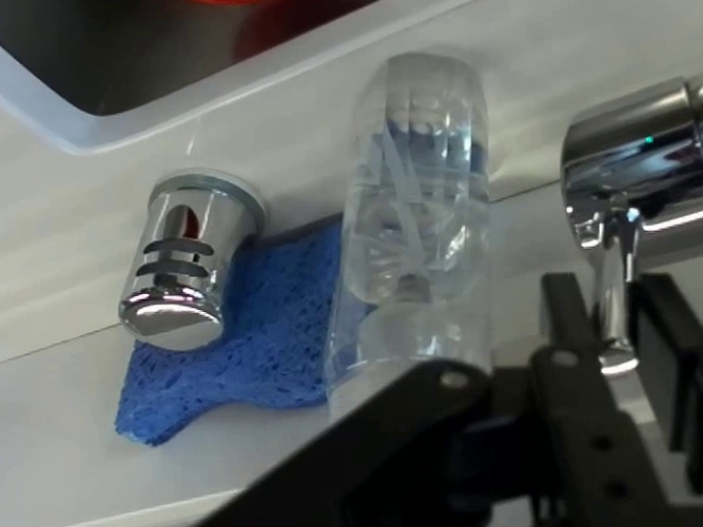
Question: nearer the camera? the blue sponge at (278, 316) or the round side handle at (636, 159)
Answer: the round side handle

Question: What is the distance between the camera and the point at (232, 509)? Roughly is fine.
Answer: 10 centimetres

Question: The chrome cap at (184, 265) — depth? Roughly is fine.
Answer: 29 centimetres

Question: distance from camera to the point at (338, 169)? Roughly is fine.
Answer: 30 centimetres

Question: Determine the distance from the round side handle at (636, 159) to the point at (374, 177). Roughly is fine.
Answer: 8 centimetres

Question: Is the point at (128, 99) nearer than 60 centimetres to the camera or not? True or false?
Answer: true

